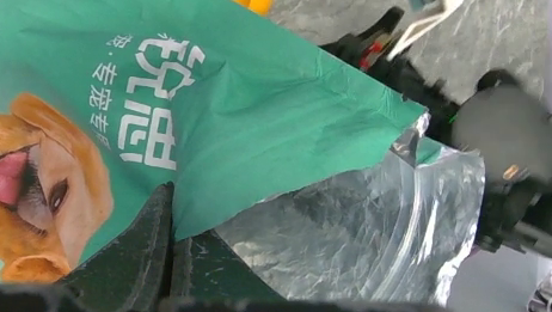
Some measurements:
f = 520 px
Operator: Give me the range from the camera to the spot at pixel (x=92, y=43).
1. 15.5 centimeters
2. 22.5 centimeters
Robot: 1.
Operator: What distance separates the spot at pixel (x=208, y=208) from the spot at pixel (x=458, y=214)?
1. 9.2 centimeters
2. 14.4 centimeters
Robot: 1.
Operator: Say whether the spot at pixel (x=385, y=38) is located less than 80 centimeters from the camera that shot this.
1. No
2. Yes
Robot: 2.
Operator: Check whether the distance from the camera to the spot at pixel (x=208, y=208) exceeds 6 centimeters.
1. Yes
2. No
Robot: 1.
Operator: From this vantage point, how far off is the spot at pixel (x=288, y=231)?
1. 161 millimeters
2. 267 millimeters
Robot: 1.
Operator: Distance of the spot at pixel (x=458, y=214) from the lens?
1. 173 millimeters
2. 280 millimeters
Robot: 1.
